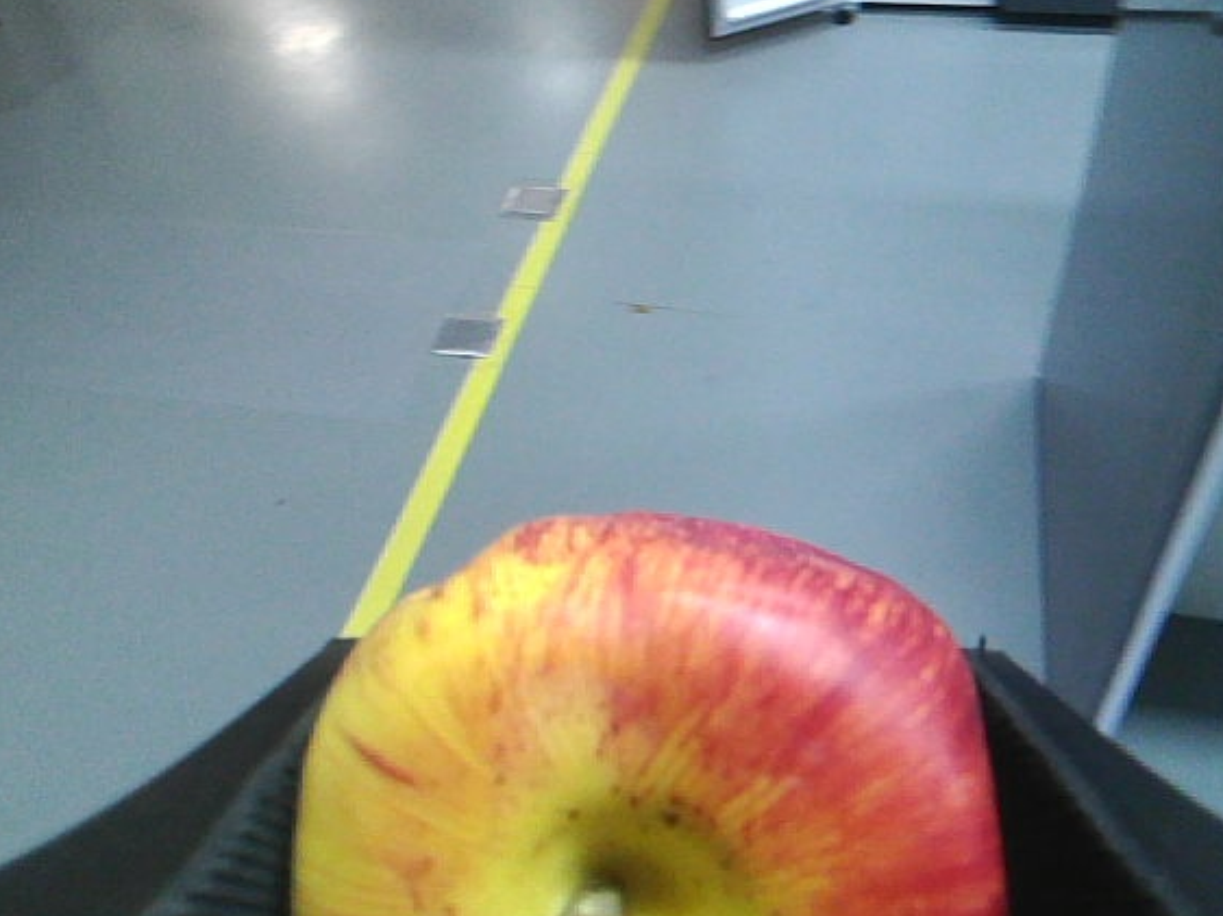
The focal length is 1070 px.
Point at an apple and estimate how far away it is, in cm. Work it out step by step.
Pixel: (658, 760)
Edges: (305, 761), (986, 761)
Span in pixels = 986 − 305 = 681 px
Actual span ≈ 6.1 cm
Depth = focal length × actual span ÷ span in pixels = 1070 × 6.1 ÷ 681 = 9.6 cm
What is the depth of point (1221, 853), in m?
0.082
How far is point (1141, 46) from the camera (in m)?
1.198
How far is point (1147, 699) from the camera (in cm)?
140.8
